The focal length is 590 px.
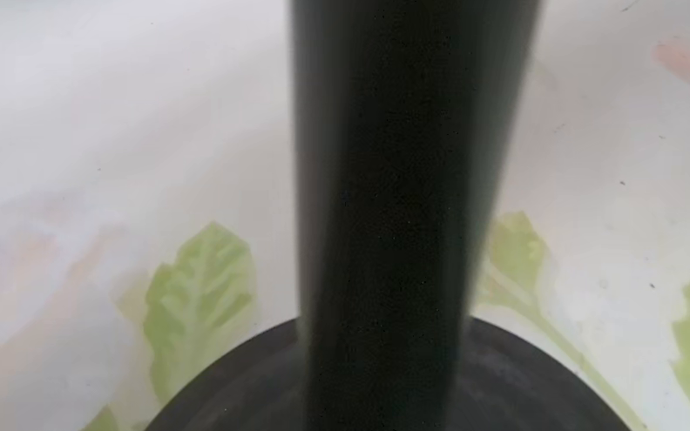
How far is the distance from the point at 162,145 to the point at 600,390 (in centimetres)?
16.0

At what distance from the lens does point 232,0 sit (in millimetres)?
296

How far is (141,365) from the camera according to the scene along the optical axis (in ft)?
0.506

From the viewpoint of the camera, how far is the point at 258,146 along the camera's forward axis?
213mm

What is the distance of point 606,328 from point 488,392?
0.056 metres

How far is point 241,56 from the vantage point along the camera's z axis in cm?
25.7

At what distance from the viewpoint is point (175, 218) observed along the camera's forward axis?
18.9 cm

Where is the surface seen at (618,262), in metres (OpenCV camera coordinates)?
(0.080, 0.012, 0.167)

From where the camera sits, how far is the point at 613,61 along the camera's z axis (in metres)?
0.241

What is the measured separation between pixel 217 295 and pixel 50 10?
0.203m

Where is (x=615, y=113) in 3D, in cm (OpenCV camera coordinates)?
(10.4, -3.7, 21.6)

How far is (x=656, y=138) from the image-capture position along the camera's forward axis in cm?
20.5

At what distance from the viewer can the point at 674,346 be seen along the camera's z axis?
147mm

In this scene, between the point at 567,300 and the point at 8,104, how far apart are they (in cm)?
21.8

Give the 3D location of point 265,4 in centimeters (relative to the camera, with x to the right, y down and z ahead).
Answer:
(-3.9, -10.0, 29.1)

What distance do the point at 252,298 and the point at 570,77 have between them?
0.157 meters

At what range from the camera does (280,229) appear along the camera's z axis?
0.184 meters
